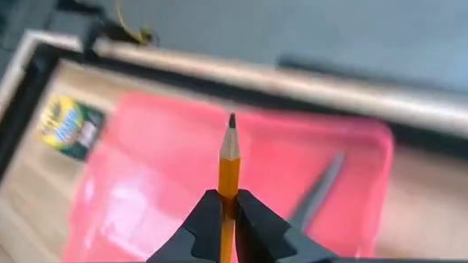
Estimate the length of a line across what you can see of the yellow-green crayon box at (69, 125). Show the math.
Physical size ~ 6.8 cm
Edges: (58, 149), (81, 103)
Size in the image = sqrt((81 - 58)**2 + (149 - 103)**2) = 51 px
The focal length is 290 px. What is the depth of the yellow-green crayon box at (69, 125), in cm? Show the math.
Distance = focal length * physical size / size in the image = 290 * 6.8 / 51 = 38.7 cm
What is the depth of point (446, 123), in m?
0.197
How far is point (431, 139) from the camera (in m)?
0.199
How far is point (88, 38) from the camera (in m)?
0.416
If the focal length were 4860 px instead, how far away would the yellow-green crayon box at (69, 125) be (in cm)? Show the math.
Distance = focal length * physical size / size in the image = 4860 * 6.8 / 51 = 648.0 cm
